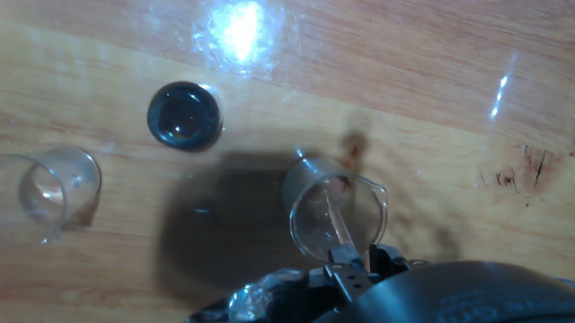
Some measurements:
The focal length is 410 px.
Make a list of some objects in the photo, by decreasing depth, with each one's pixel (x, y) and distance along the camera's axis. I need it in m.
1. clear glass beaker: [374, 226], 0.438 m
2. clear glass beaker: [39, 191], 0.388 m

